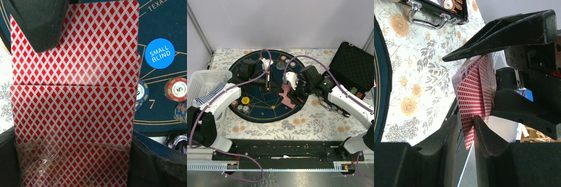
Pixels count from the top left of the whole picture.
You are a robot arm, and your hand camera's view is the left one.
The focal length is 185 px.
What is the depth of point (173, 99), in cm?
30.6
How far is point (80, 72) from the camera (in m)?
0.09
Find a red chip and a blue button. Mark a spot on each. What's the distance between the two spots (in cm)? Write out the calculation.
Red chip: pixel (177, 89), depth ≈ 30.4 cm
Blue button: pixel (159, 53), depth ≈ 30.6 cm
Difference across the image ≈ 6.7 cm
Depth difference = 30.6 - 30.4 = 0.2 cm
Total distance = sqrt(difference across the image^2 + depth difference^2) = sqrt(6.7^2 + 0.2^2) = 6.7 cm
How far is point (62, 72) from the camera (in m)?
0.09
